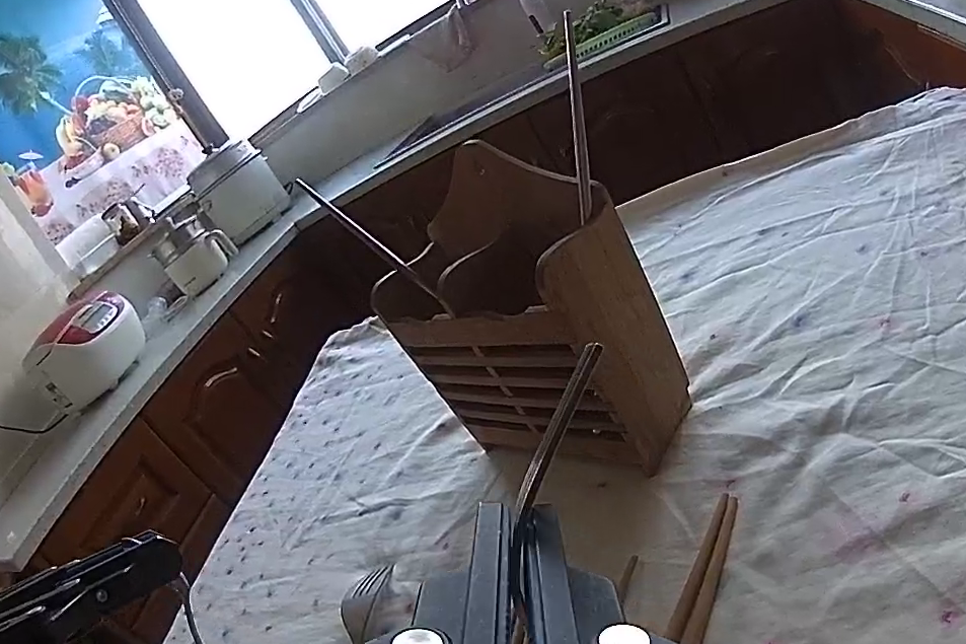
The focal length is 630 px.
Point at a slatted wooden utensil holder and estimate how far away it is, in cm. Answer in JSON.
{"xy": [469, 324], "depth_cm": 32.7}
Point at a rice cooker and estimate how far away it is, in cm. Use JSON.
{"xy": [80, 355], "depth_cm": 114.9}
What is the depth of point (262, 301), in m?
1.44
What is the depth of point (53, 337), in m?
1.15
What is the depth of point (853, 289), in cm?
34.9
